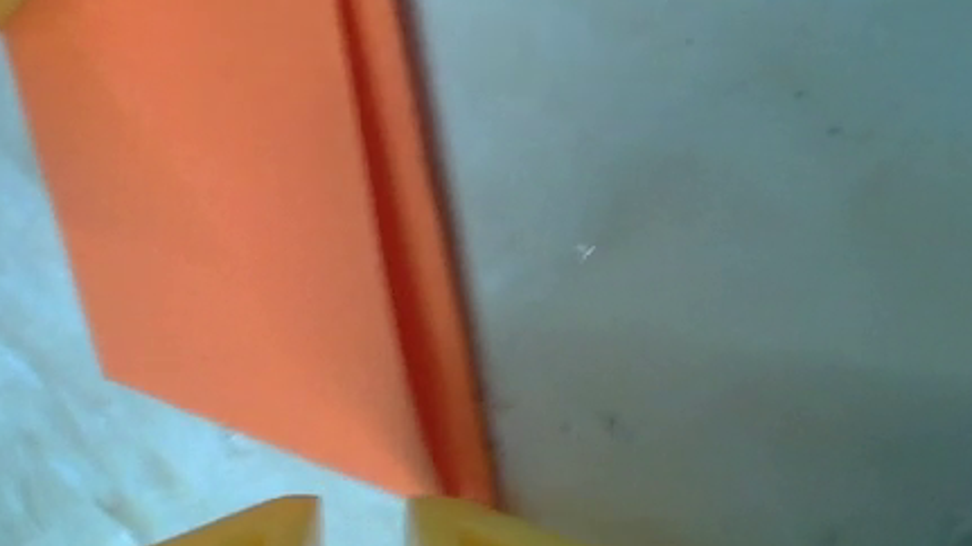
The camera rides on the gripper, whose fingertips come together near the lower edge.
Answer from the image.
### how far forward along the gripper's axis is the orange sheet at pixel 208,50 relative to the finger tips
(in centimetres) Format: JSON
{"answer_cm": 3.5}

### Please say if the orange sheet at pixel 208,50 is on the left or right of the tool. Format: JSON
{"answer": "left"}

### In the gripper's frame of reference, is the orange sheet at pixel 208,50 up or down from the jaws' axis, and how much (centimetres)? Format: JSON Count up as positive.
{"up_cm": 4.2}

